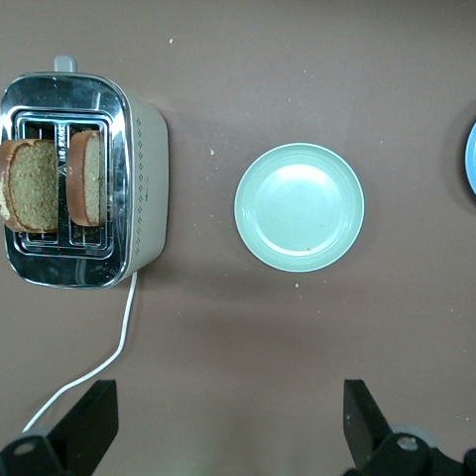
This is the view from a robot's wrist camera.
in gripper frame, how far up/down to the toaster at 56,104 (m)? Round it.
0.19 m up
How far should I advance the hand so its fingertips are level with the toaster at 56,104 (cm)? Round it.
28 cm
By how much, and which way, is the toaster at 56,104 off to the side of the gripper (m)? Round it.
0.21 m to the left
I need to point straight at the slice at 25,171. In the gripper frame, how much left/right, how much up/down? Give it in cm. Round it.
24 cm to the left, 12 cm up
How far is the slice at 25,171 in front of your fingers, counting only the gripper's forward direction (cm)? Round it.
26 cm
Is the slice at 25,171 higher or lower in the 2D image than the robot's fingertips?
higher
